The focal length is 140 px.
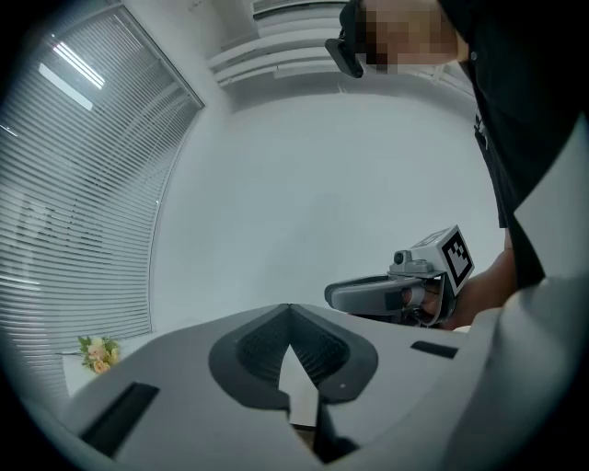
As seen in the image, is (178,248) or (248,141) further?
(248,141)

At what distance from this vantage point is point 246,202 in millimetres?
851

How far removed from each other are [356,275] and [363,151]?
2.496 ft

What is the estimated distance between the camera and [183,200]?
0.773 m

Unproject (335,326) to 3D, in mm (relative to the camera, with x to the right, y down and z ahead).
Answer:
(23, 50, 67)

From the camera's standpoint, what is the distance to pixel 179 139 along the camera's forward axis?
0.670 m

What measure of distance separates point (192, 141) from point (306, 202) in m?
0.975

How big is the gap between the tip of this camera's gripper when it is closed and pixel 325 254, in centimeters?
61.7

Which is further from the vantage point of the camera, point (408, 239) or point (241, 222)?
point (241, 222)

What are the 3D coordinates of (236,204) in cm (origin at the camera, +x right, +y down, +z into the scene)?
(-37.4, -20.3, 86.4)

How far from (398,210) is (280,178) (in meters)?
0.720

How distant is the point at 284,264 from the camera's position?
0.740m

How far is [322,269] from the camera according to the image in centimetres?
69.6

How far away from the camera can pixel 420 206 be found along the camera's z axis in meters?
0.634

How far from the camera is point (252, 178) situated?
0.876m

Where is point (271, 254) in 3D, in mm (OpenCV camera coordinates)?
(-123, 106, 763)

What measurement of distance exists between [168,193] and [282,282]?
87.5 centimetres

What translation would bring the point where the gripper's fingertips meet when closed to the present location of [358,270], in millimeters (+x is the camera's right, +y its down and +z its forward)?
(319, 127, 547)

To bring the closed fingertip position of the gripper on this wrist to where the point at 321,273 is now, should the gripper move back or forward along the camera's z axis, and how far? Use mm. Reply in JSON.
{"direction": "forward", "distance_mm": 584}

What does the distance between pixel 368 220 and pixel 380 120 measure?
0.848 m

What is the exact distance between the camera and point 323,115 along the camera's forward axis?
0.869 m

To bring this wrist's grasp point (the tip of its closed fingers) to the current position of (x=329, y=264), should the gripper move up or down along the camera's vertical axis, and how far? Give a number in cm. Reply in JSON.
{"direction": "down", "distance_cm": 9.7}

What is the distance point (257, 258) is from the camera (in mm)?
778

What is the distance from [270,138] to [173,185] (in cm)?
75.3
